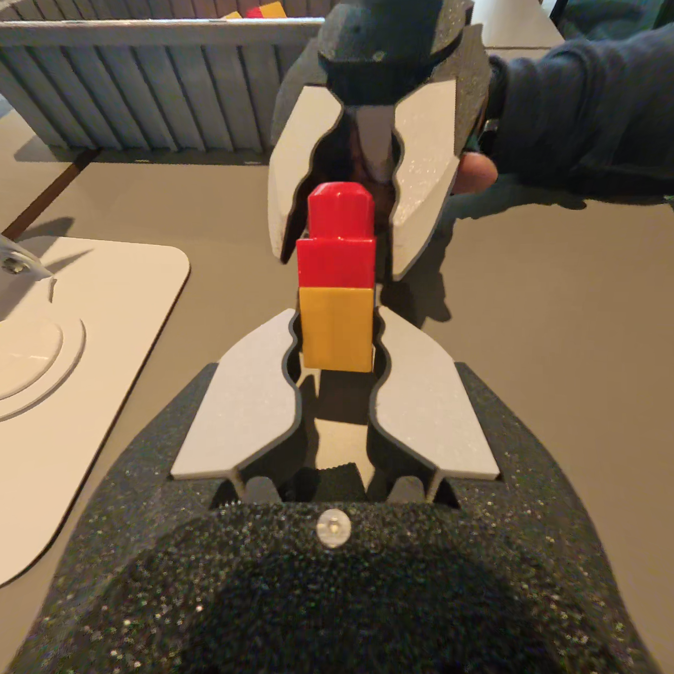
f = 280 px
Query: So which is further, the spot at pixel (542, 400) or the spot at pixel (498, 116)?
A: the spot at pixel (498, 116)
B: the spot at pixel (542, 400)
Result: A
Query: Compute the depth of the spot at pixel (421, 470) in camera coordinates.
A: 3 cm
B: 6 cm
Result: B
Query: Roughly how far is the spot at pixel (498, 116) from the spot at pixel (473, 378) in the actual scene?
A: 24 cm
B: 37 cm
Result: A
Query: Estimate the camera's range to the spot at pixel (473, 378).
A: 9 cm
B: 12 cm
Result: A
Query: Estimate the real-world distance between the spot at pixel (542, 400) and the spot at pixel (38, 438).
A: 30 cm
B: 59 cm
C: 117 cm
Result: A
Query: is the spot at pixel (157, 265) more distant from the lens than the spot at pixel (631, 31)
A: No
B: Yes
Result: A
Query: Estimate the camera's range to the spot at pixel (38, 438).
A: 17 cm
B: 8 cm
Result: A
